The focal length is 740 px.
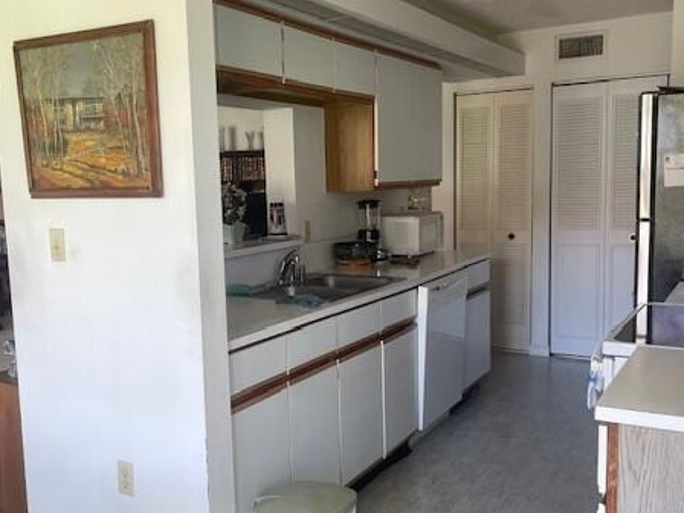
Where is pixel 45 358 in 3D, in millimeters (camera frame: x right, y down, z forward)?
(-1038, 355, 2519)

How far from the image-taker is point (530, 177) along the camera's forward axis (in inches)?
220

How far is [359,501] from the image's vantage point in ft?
10.7

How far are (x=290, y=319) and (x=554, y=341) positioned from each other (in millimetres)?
3476

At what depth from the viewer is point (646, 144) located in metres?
3.20

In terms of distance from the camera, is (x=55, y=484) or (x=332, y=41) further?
(x=332, y=41)

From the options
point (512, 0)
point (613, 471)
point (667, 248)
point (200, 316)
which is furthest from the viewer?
point (512, 0)

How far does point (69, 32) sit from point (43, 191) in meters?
0.52

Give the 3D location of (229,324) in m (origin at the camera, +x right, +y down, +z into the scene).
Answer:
(-0.40, 0.24, 2.63)

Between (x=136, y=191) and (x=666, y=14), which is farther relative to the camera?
(x=666, y=14)

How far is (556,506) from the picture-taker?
321 centimetres

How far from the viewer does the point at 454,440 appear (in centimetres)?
400

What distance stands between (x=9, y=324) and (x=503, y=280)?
16.3 ft

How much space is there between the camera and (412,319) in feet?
12.3

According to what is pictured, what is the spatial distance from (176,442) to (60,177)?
94 cm

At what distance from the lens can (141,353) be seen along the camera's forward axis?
2309mm

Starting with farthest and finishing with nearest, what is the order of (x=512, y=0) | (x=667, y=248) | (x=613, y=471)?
(x=512, y=0), (x=667, y=248), (x=613, y=471)

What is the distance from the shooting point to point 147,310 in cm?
228

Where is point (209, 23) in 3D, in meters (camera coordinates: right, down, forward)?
(-0.40, -0.70, 2.20)

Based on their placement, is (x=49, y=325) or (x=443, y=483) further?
(x=443, y=483)

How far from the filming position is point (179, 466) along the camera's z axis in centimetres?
227

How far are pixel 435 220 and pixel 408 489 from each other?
198 cm

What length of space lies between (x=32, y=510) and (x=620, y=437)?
6.76 ft
